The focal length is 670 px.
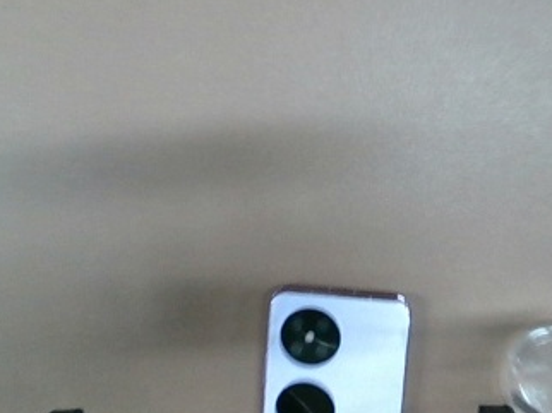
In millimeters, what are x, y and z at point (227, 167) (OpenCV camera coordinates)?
(-26, -22, 363)

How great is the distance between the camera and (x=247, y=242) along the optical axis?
0.37m

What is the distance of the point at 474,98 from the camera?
0.34m

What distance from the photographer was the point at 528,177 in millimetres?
344

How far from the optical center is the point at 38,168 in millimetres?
375

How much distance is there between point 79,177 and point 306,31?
0.483ft

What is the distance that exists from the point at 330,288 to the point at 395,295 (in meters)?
0.04

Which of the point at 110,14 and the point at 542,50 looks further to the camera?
the point at 110,14

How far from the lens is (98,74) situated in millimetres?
364

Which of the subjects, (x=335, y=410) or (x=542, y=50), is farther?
(x=335, y=410)

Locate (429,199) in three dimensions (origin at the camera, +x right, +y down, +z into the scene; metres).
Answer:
(0.083, -0.004, 0.352)

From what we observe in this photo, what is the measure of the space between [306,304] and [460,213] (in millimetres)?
96

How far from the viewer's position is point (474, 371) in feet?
1.19

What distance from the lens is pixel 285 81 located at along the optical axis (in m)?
0.35

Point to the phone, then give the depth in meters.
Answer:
(335, 374), 0.358 meters

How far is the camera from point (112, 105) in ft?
1.20

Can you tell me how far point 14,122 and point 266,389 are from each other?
0.20 m
